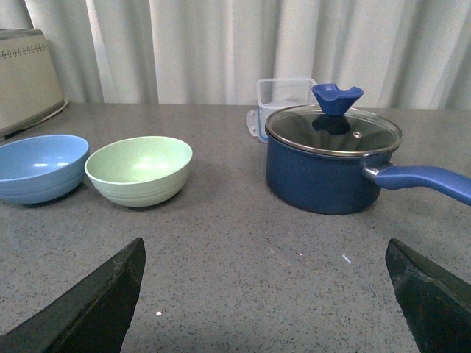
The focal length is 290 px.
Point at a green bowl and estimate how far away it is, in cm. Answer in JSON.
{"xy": [139, 170], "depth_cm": 42.3}
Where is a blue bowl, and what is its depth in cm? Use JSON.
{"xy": [37, 167], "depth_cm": 42.6}
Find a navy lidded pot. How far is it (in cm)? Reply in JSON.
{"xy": [331, 165], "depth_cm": 31.8}
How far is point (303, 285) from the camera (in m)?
0.268
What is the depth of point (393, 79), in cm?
72.7
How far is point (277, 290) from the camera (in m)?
0.263
